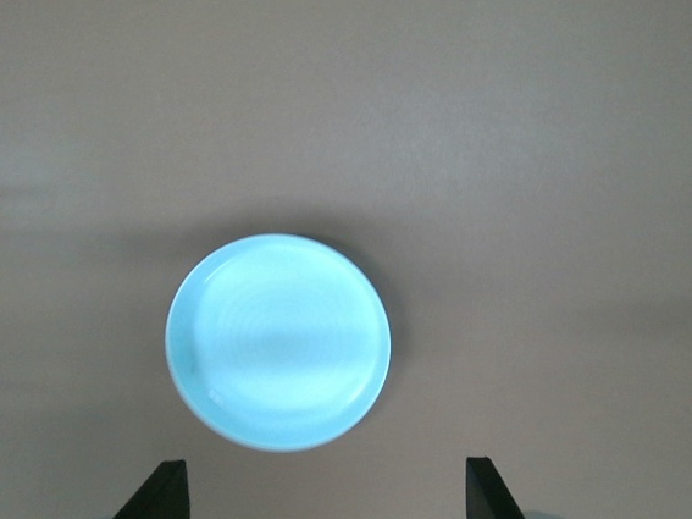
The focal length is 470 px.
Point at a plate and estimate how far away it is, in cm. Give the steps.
Location: (277, 332)
Edges: (165, 343), (389, 343)
Size in the image = 389 − 165 = 224 px
Real size ≈ 18.6 cm
Distance from the camera = focal length × real size / size in the image = 470 × 18.6 / 224 = 39.0 cm
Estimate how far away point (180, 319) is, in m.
0.391
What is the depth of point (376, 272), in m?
0.393
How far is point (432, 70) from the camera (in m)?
0.359
